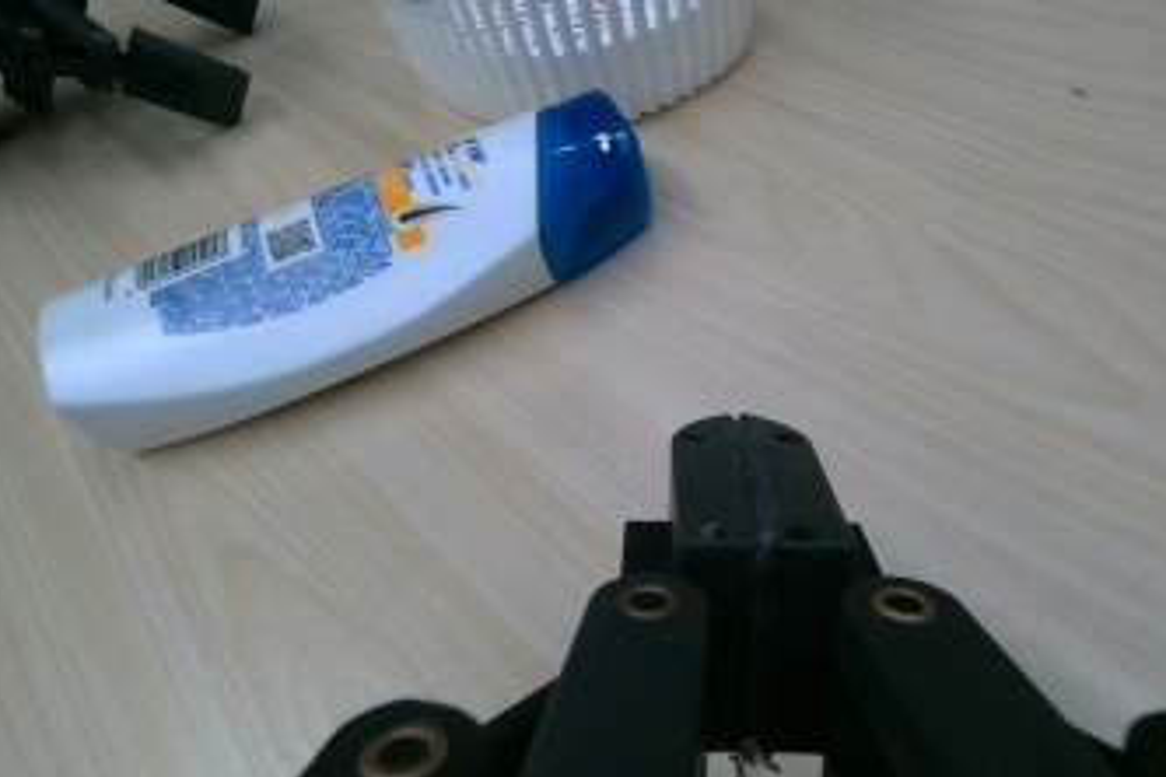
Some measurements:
Operator: Checking: how far is the bottle at [309, 292] from my camera right now (cm)? Round it. Answer in a sentence.
Robot: The range from the camera to the bottle at [309, 292] is 20 cm.
Operator: Checking: how far is the blue cap at [593, 173] from my camera right now (cm)? Round it. Answer in a sentence.
Robot: The range from the camera to the blue cap at [593, 173] is 21 cm.
Operator: I need to know which is larger in reality, the blue cap at [593, 173] or the bottle at [309, 292]. Answer in a sentence.
Robot: For the blue cap at [593, 173] versus the bottle at [309, 292], the larger object is the bottle.
Operator: I'm about to grab the bottle at [309, 292]. How wide is it (cm)? Round it. Answer in a sentence.
Robot: To fit around the bottle at [309, 292], the fingers should spread 5 cm.
Operator: Could you tell me the width of the blue cap at [593, 173] (cm)? Round it. Answer in a sentence.
Robot: The real-world width of the blue cap at [593, 173] is close to 3 cm.
Operator: Distance between the blue cap at [593, 173] and the bottle at [309, 292] please
Answer in cm. Round it. Answer in a sentence.
Robot: The estimated distance from the bottle at [309, 292] to the blue cap at [593, 173] is 8 cm.
